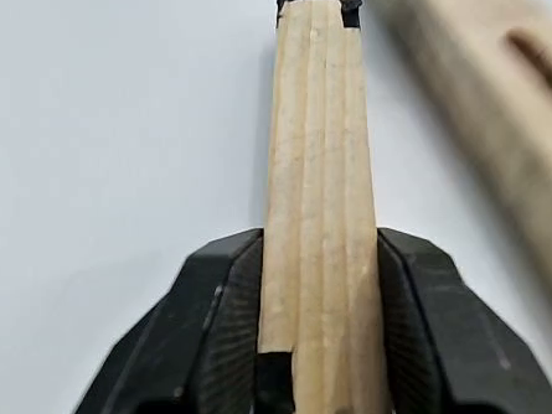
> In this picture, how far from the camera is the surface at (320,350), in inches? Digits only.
2.9
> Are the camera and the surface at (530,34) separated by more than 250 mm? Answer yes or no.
no
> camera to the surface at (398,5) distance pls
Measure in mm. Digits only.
130
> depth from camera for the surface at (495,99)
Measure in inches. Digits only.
3.7
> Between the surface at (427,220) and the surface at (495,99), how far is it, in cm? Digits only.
3.6
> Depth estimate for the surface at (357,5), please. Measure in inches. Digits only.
4.6
